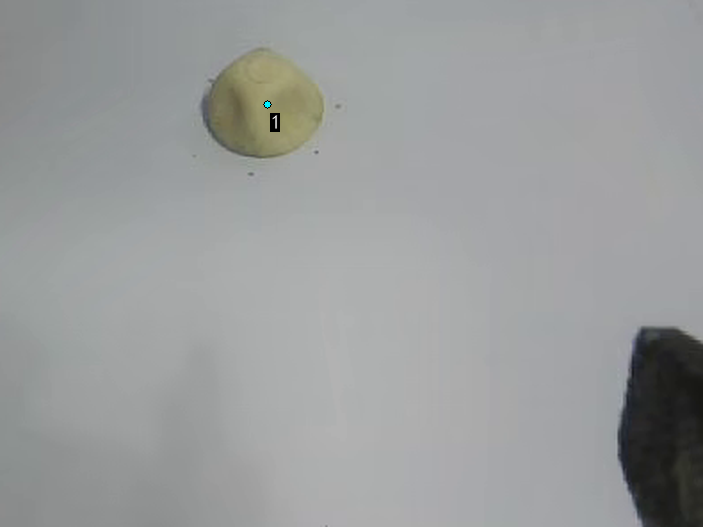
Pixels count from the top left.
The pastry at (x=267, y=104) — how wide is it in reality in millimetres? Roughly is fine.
58 millimetres
